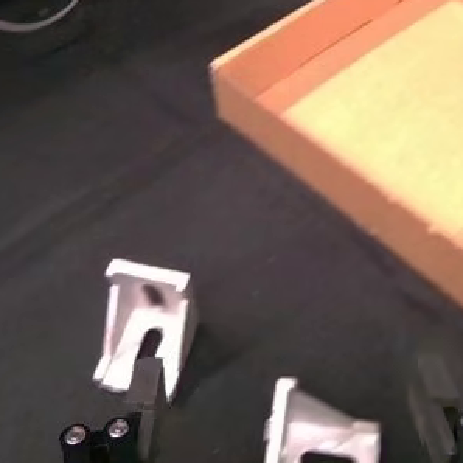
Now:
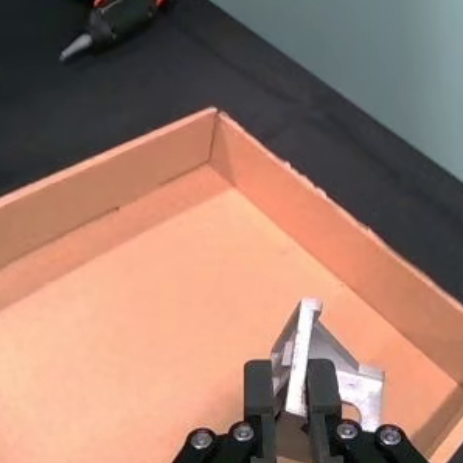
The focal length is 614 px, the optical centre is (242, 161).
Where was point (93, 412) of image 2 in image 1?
[399, 142]
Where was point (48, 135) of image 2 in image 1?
out of view
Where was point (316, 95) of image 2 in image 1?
out of view
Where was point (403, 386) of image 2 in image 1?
out of view
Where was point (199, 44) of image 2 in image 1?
out of view
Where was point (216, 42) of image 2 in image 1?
out of view
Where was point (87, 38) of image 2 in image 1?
out of view
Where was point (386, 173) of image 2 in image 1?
out of view
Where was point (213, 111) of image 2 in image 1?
out of view
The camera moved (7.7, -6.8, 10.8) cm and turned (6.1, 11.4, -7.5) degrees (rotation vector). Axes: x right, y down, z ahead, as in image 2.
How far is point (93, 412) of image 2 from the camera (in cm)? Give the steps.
Same point in image 1: (399, 142)
Lens distortion: small
With the camera's turn undone = (399, 142) rotated by (-6.1, -11.4, 7.5) degrees = (271, 219)
Disparity in y = 219 - 412 = -193 px
Pixels from centre = 219 - 161 = 58 px
Depth = (focal length * move down - pixels from centre * move ahead) / disparity = (614 * (-6.8) - 58 * 10.8) / (-193) = (-4175.2 - 626.4) / (-193) = -4801.6 / (-193) = 24.9 cm
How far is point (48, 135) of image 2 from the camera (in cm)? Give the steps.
Same point in image 1: out of view, so can't triangulate
Estimated depth: about 36.6 cm
